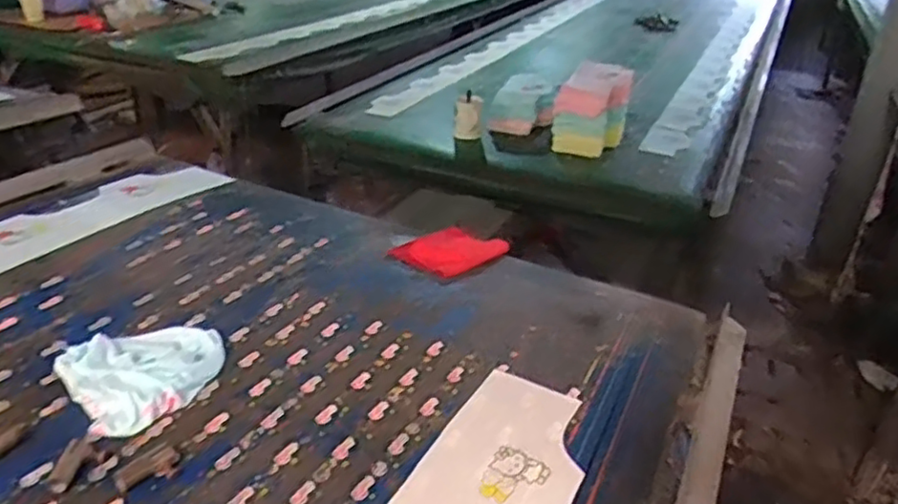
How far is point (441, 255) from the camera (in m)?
1.157
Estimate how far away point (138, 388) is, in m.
0.831
